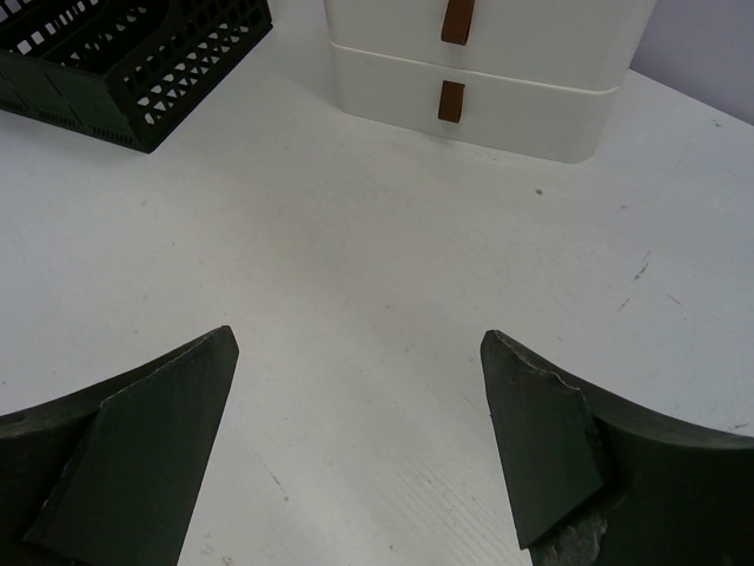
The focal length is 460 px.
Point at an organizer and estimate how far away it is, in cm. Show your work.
Pixel: (514, 76)
Edges: (338, 80), (621, 80)
Size in the image = 621 - 338 = 283 px
Actual size: about 25.8 cm
Depth = focal length * actual size / size in the image = 460 * 25.8 / 283 = 41.9 cm
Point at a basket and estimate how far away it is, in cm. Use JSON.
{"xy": [116, 71], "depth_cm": 41.9}
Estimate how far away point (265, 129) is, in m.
0.49
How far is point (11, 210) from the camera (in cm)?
45.5
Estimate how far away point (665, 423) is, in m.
0.08
